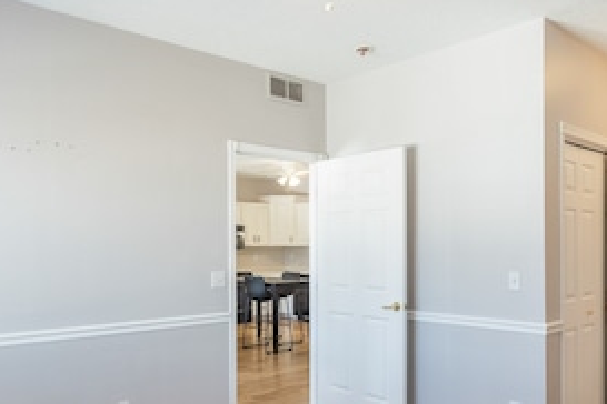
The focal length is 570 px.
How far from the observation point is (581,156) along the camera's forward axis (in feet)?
13.1

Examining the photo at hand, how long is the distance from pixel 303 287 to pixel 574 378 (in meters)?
4.28

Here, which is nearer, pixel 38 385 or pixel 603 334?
pixel 38 385

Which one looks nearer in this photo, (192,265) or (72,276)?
(72,276)

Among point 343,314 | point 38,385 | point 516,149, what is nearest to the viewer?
point 38,385

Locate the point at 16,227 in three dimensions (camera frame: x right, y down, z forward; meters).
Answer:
(-1.58, 0.15, 3.01)

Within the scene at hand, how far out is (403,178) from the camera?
406cm

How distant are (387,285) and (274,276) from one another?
6221 mm

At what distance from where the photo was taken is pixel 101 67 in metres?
3.45

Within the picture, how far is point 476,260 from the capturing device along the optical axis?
12.4 ft

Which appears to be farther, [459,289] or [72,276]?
[459,289]

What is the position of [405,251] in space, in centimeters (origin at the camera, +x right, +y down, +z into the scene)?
(70, 38, 403)

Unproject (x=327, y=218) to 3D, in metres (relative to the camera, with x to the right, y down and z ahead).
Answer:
(0.18, 0.16, 4.56)

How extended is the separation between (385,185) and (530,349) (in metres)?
1.46

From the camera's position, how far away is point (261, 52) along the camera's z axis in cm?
401

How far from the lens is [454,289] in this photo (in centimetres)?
388

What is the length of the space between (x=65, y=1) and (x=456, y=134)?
2.54 m

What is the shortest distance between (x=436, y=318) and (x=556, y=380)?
82 centimetres

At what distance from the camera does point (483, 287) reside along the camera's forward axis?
3721 mm

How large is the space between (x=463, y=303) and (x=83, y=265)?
2456 millimetres

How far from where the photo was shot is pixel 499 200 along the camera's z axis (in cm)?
368

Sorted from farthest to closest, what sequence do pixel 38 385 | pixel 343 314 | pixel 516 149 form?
pixel 343 314 > pixel 516 149 > pixel 38 385

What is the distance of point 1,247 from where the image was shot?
2.94 meters
